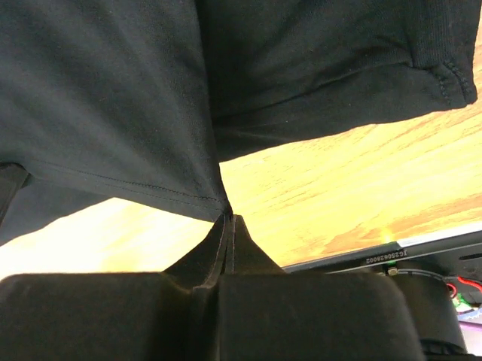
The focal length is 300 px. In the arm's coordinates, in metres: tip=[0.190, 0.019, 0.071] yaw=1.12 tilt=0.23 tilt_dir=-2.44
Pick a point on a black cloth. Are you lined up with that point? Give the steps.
Black cloth: pixel (128, 97)
Where the gripper would land: (251, 150)
Gap right in the picture: about -0.077 m
Gap up in the picture: about 0.029 m
Picture right, in the arm's axes = (cos(yaw), sin(yaw)) = (cos(1.12), sin(1.12)) = (0.436, 0.900)
Picture up, in the arm's axes = (-sin(yaw), cos(yaw)) = (-0.900, 0.436)
Move = gap right * picture right + gap up * picture up = -0.077 * (0.436, 0.900) + 0.029 * (-0.900, 0.436) = (-0.060, -0.057) m
New position = tip + move = (0.190, 0.019) + (-0.060, -0.057) = (0.130, -0.038) m
Distance to move = sqrt((-0.060)^2 + (-0.057)^2) = 0.083 m
Lined up (within 0.02 m)? 0.083 >= 0.02, so no
